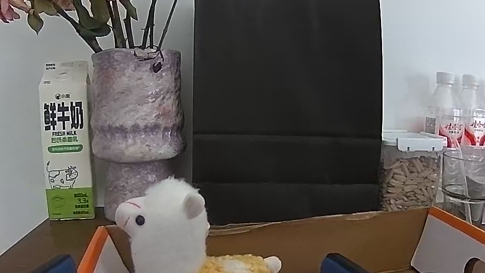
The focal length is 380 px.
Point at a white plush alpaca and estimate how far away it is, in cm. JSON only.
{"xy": [166, 222], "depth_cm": 24.9}
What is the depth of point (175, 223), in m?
0.249
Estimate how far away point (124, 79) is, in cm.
47.4
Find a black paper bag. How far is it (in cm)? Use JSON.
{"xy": [286, 65], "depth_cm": 47.5}
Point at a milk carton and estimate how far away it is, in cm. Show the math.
Position in the image: (64, 86)
Endpoints: (63, 62), (69, 218)
Size in pixels = √((69 − 63)² + (218 − 62)²) = 156 px
Physical size ≈ 23.0 cm
Depth = focal length × physical size ÷ size in pixels = 380 × 23.0 ÷ 156 = 56.0 cm
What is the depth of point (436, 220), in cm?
32.9
